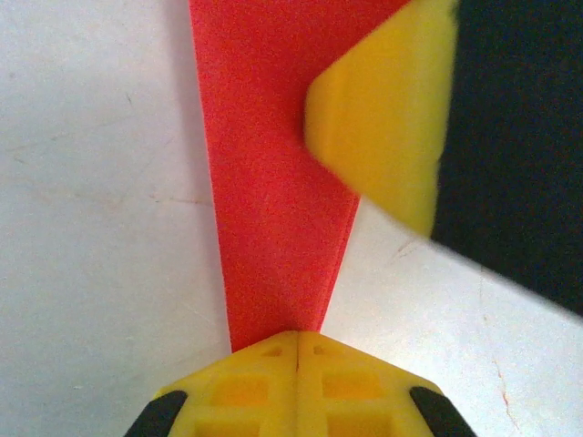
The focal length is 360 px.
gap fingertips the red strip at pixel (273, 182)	1.8 inches
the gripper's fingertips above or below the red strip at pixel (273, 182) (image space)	below
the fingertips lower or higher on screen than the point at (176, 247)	lower
